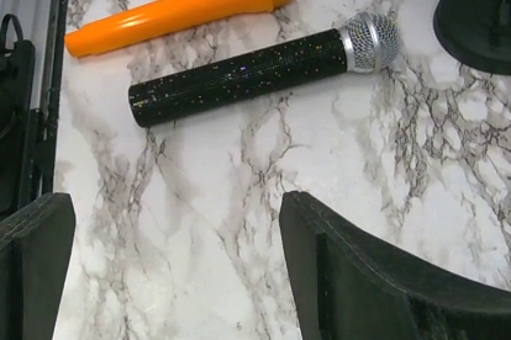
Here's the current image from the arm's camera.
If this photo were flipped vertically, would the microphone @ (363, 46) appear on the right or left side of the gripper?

Right

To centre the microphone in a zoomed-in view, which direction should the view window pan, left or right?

Right

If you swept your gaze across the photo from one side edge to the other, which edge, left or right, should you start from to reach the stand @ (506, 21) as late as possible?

Left

